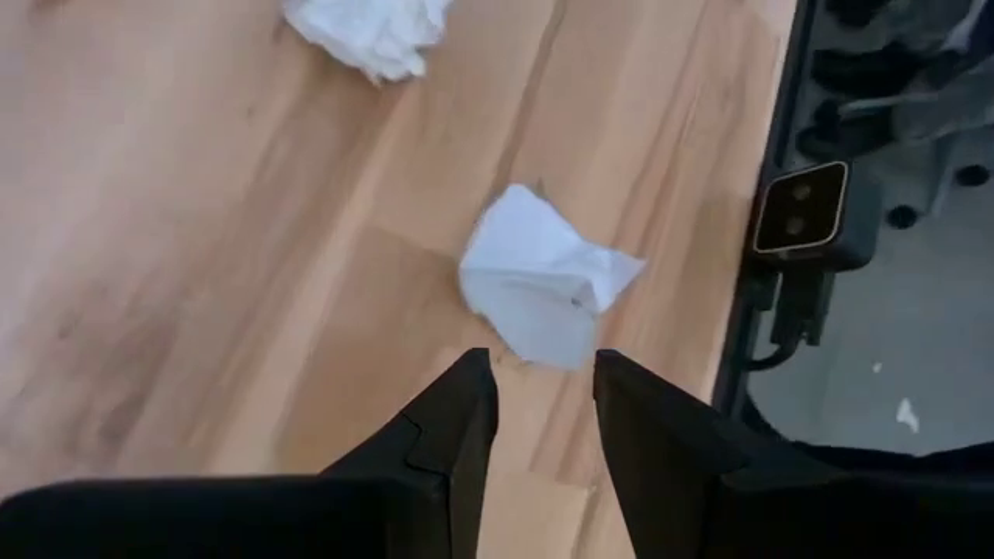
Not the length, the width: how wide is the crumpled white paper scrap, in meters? 0.068 meters
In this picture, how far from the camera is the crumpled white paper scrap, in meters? 0.207 meters
